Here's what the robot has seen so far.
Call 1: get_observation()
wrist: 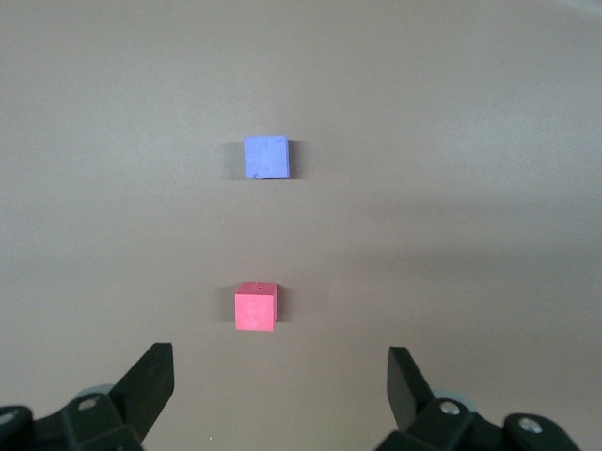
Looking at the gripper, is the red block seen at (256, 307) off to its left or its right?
left
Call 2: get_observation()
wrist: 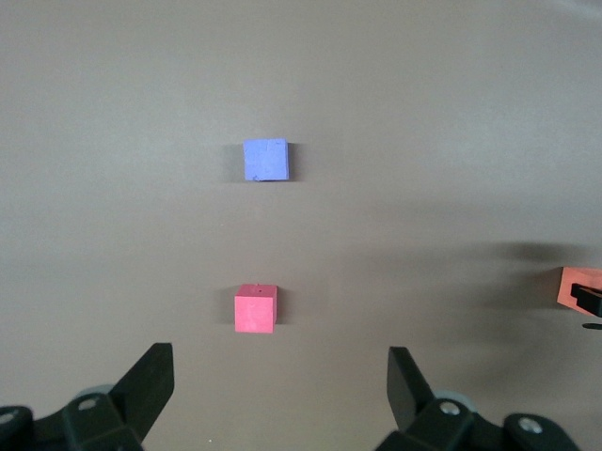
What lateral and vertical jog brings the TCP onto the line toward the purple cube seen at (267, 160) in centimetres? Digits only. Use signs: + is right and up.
-4.3, 13.0
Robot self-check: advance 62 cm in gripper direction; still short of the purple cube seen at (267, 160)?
No
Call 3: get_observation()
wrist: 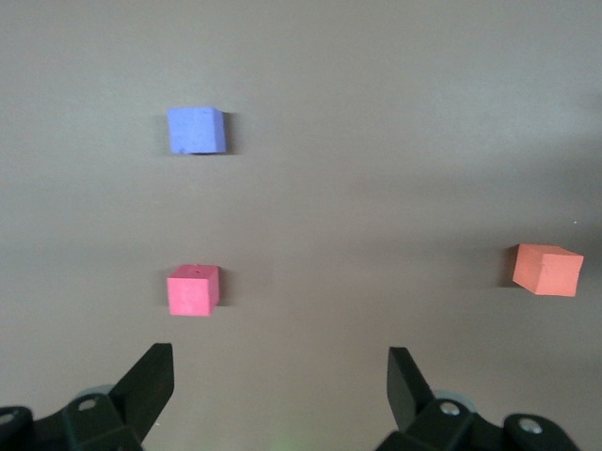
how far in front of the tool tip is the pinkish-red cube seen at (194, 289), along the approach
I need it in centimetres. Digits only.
36.4
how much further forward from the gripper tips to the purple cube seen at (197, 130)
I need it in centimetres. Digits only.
33.5
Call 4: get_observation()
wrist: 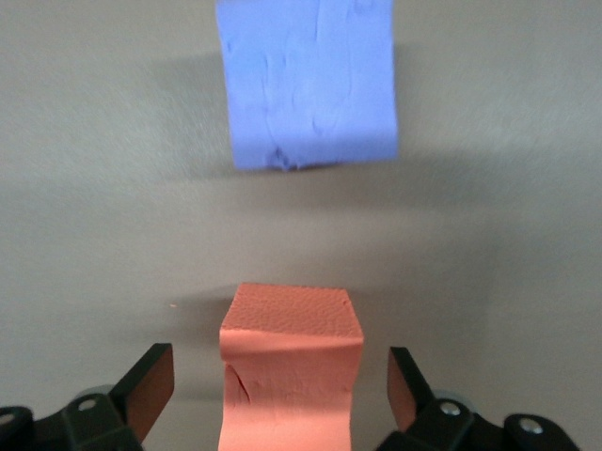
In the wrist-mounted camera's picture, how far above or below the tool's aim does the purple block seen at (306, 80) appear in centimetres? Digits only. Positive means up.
11.8
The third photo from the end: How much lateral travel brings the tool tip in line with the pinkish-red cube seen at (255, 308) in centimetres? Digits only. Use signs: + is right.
-6.6
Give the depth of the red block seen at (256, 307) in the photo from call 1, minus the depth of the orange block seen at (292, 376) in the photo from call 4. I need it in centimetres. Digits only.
41.7
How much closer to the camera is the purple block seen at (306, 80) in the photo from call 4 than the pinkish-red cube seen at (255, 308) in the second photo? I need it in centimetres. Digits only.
43.6
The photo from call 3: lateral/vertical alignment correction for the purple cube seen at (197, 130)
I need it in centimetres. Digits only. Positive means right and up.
-13.2, 16.6
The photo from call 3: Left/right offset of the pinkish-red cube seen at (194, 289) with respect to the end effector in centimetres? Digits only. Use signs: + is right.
-15.1
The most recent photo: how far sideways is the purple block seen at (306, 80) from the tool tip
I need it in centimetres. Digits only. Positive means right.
1.1
